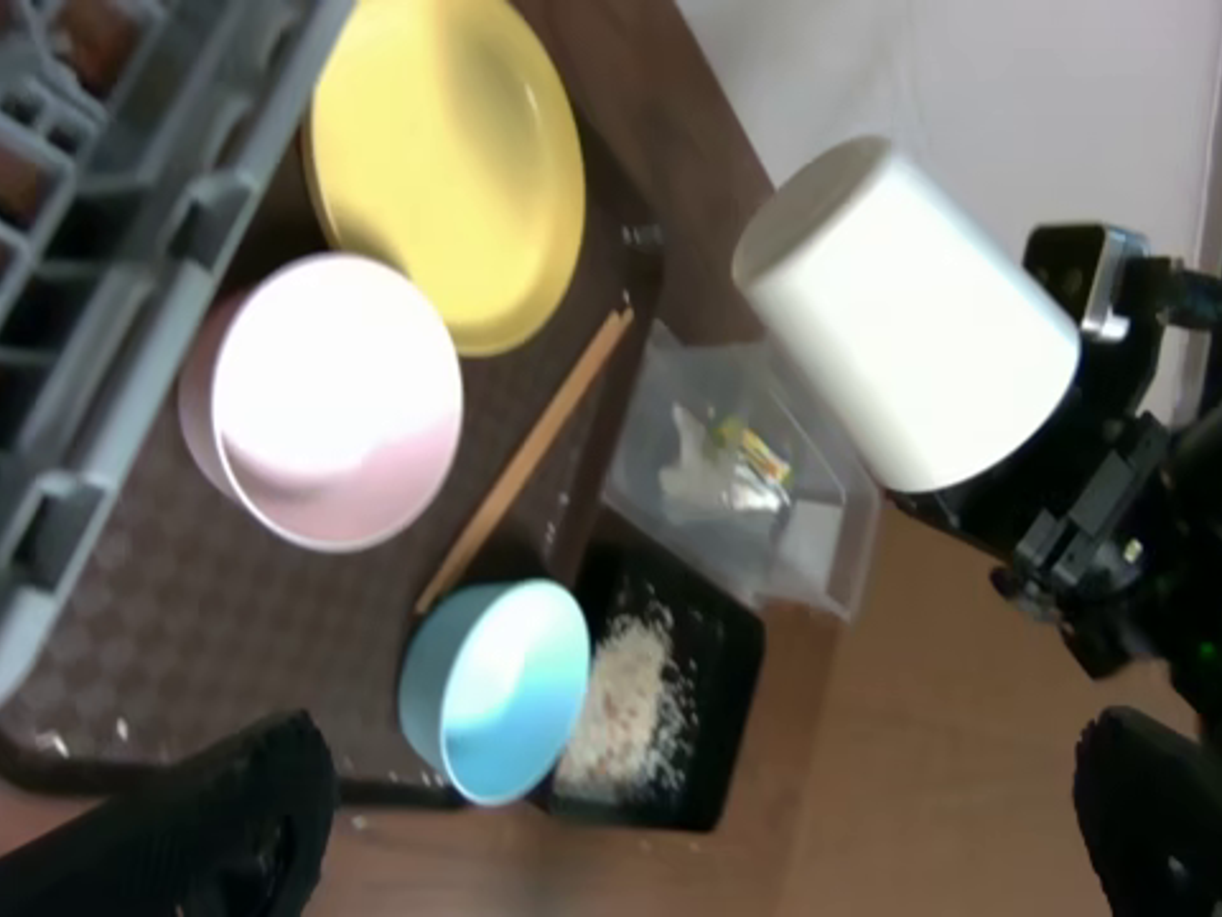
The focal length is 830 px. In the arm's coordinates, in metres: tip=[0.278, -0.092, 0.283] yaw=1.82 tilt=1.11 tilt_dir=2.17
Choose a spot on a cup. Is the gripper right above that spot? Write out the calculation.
Cup: at (907, 304)
Going straight down, the gripper lands: left of the picture
Offset right in the picture ≈ 0.148 m
Offset up in the picture ≈ 0.057 m
Picture right, in the arm's axes = (cos(yaw), sin(yaw)) = (cos(1.82), sin(1.82)) = (-0.247, 0.969)
Picture up, in the arm's axes = (-sin(yaw), cos(yaw)) = (-0.969, -0.247)
Move = offset right × picture right + offset up × picture up = 0.148 × (-0.247, 0.969) + 0.057 × (-0.969, -0.247) = (-0.092, 0.129) m
Target = tip + move = (0.278, -0.092) + (-0.092, 0.129) = (0.186, 0.037) m
Length of the move = √((-0.092)² + 0.129²) = 0.158 m
Lined up (within 0.02 m)? 0.158 ≥ 0.02, so no
